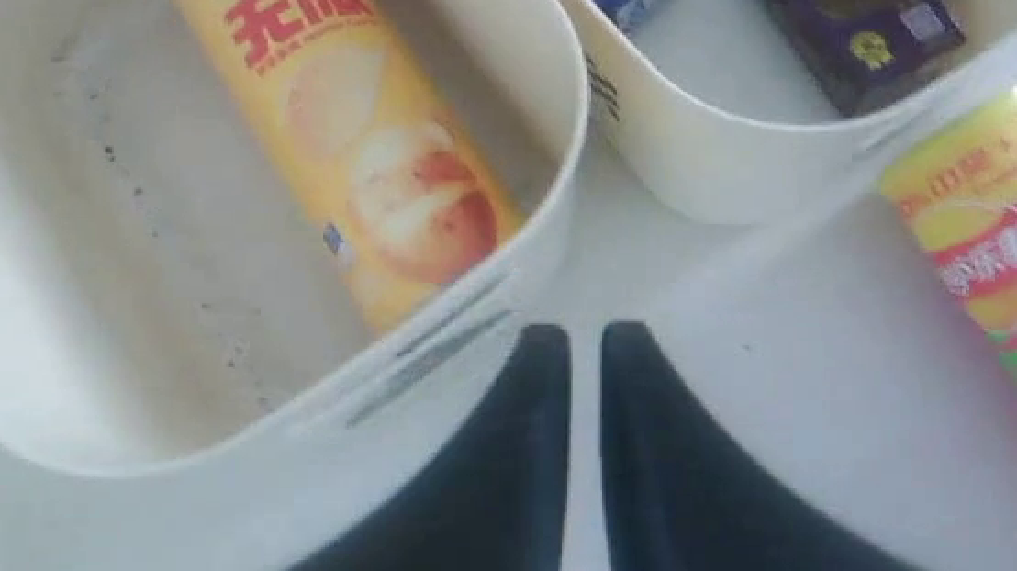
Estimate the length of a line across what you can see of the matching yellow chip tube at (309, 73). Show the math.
Physical size ≈ 6.2 cm
Opposite edges: (244, 113), (389, 26)
Apparent size = √((389 − 244)² + (113 − 26)²) = 169 px
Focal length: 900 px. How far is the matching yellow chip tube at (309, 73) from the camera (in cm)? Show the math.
Distance from the camera = focal length × physical size / apparent size = 900 × 6.2 / 169 = 33.0 cm
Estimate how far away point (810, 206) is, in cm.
38.1
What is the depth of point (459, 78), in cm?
38.2
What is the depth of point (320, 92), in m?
0.320
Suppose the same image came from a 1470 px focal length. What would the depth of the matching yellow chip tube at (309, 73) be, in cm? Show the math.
Distance from the camera = focal length × physical size / apparent size = 1470 × 6.2 / 169 = 53.9 cm
